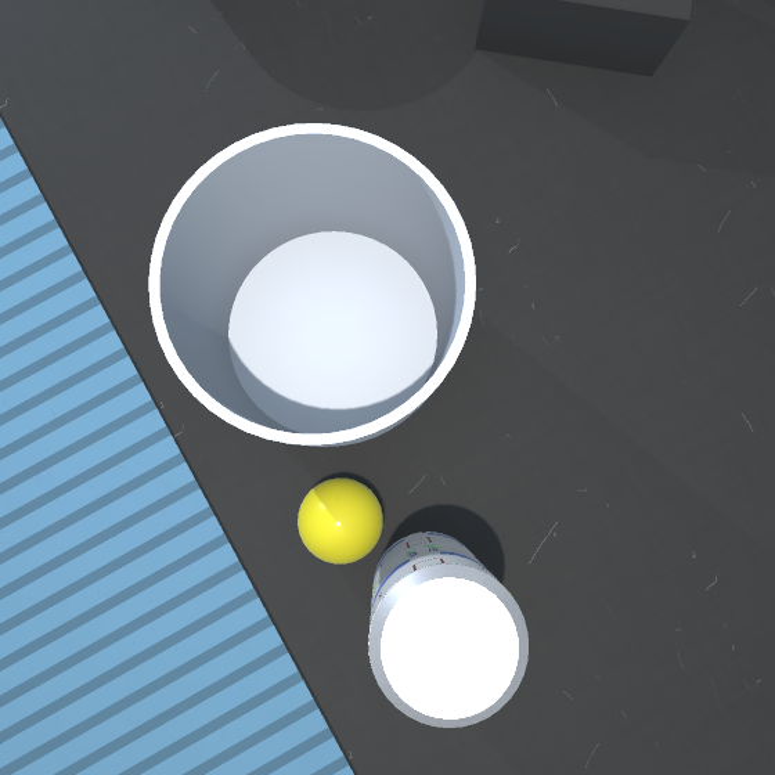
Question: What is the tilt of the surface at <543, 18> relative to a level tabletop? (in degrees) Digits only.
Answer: 90

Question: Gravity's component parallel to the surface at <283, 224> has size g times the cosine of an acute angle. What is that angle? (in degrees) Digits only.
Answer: 2

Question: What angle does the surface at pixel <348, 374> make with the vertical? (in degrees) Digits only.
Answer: 90

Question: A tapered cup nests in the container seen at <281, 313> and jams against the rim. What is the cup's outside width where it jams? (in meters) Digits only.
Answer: 0.107

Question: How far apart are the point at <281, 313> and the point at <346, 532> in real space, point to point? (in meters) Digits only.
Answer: 0.114

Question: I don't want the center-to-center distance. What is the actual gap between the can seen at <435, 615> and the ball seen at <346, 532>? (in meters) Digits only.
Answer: 0.007

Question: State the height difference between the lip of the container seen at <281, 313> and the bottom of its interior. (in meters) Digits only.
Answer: 0.117

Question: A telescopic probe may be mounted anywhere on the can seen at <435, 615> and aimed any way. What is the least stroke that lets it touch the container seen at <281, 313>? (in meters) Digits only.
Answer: 0.048

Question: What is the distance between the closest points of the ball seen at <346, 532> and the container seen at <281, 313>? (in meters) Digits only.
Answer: 0.015

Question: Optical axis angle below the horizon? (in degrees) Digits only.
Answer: 85

